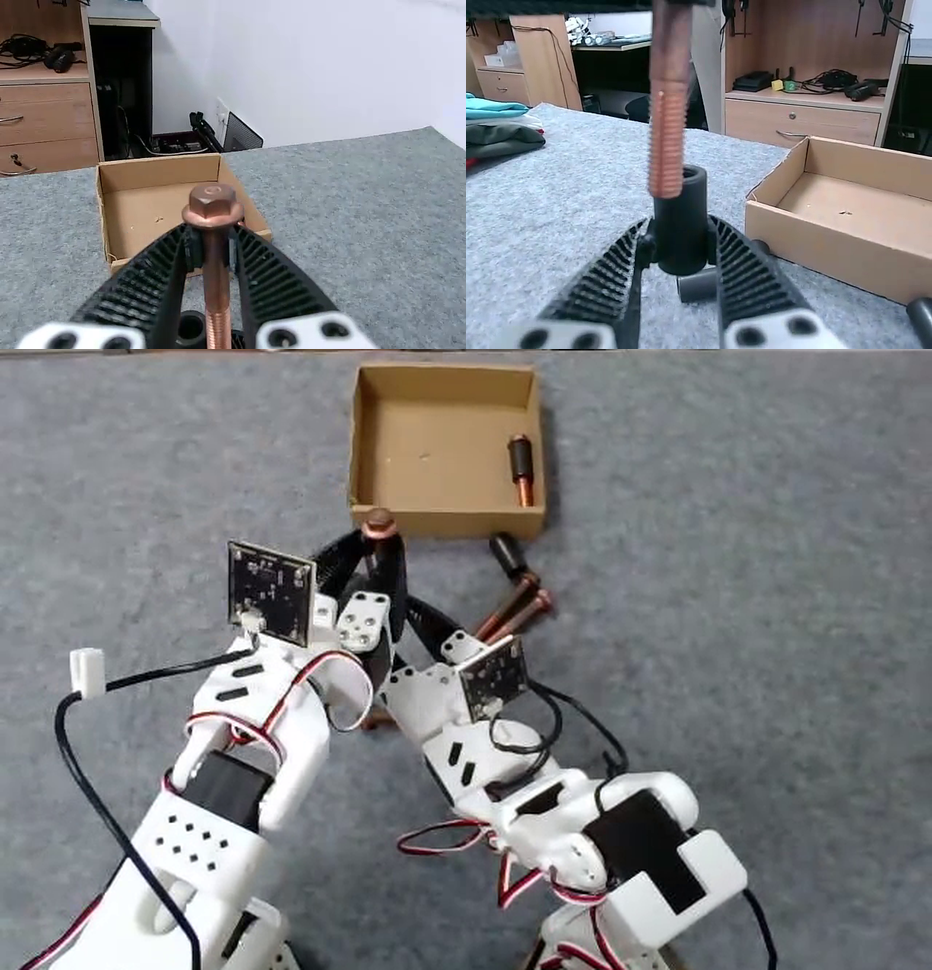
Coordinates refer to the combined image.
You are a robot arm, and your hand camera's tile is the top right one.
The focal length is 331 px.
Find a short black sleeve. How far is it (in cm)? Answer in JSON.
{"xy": [681, 211], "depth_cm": 11.3}
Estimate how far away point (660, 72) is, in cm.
8.6
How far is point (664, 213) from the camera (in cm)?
11.5
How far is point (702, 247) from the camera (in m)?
0.121
